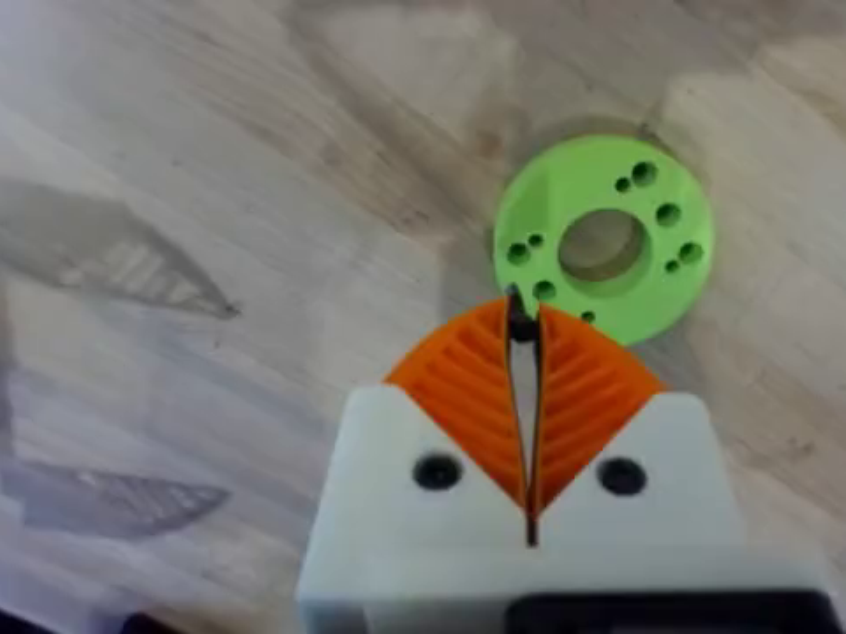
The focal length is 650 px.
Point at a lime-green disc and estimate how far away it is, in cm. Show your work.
Location: (600, 173)
Edge pixels: (502, 202), (710, 266)
Size in the image = sqrt((710 - 502)**2 + (266 - 202)**2) = 218 px
True size ~ 8.8 cm
Depth = focal length * true size / size in the image = 650 * 8.8 / 218 = 26.2 cm
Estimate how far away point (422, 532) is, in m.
0.124
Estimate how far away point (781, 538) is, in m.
0.347
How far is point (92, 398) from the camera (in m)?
0.304
